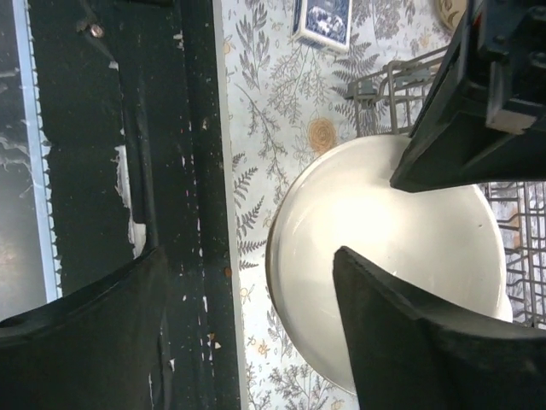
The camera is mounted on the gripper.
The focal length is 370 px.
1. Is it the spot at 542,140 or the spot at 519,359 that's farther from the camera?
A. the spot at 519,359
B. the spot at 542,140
B. the spot at 542,140
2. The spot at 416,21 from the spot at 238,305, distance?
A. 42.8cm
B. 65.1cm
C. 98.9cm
A. 42.8cm
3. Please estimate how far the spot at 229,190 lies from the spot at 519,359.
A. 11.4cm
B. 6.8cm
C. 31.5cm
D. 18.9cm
C. 31.5cm
